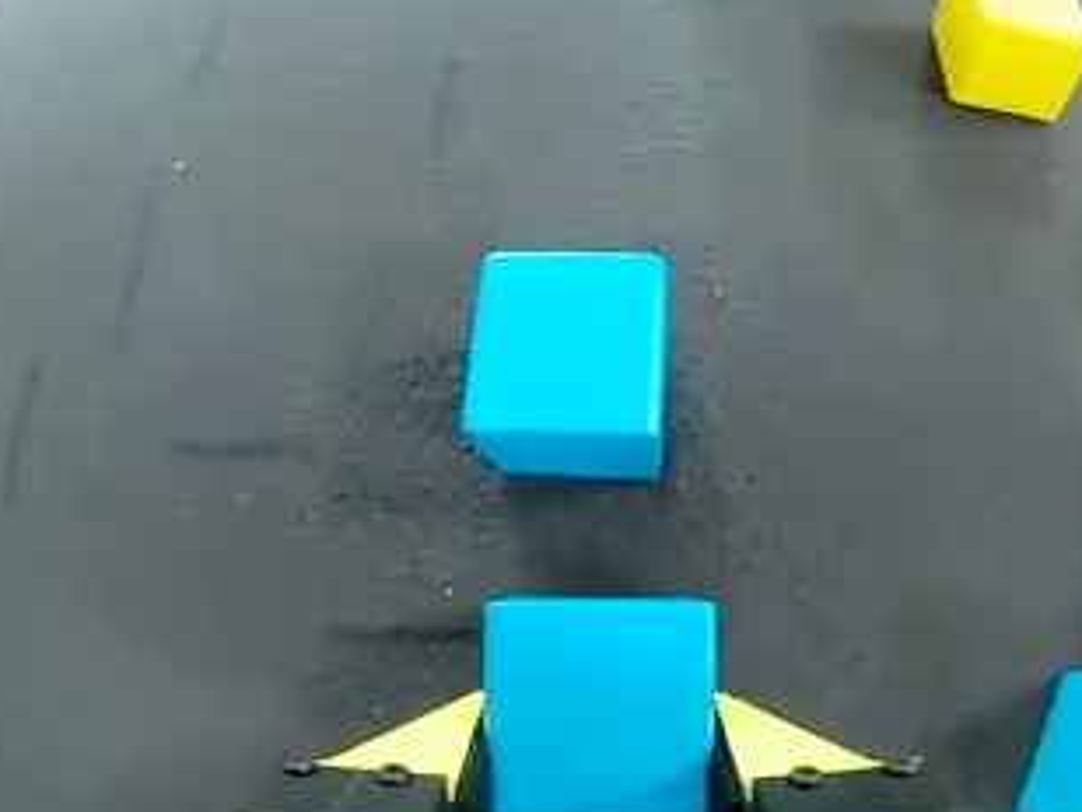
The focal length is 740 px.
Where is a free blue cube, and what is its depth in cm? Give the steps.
Location: (572, 365)
Opposite edges: (467, 367), (667, 367)
Apparent size = 667 - 467 = 200 px
Actual size ≈ 3.1 cm
Depth = focal length × actual size / apparent size = 740 × 3.1 / 200 = 11.5 cm
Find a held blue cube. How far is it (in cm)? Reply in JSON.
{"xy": [593, 705], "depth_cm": 9.2}
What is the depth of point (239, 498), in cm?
14.2
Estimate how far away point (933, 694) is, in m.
0.119
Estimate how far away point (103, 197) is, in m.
0.173
